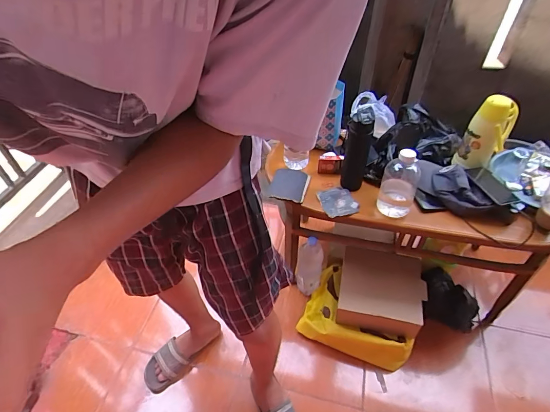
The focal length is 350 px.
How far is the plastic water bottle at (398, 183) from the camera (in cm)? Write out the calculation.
Edges: (408, 148), (390, 218)
Real size: about 19.9 cm
Size in pixels = sqrt((408 - 390)^2 + (218 - 148)^2) = 72 px
Distance from the camera = focal length * real size / size in pixels = 350 * 19.9 / 72 = 96.7 cm
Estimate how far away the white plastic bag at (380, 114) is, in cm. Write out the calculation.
Edges: (356, 96), (391, 126)
Real size: about 15.9 cm
Size in pixels = sqrt((391 - 356)^2 + (126 - 96)^2) = 46 px
Distance from the camera = focal length * real size / size in pixels = 350 * 15.9 / 46 = 121.0 cm
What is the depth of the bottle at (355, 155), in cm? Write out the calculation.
Edges: (362, 122), (349, 190)
Real size: about 20.8 cm
Size in pixels = sqrt((362 - 349)^2 + (190 - 122)^2) = 69 px
Distance from the camera = focal length * real size / size in pixels = 350 * 20.8 / 69 = 105.5 cm
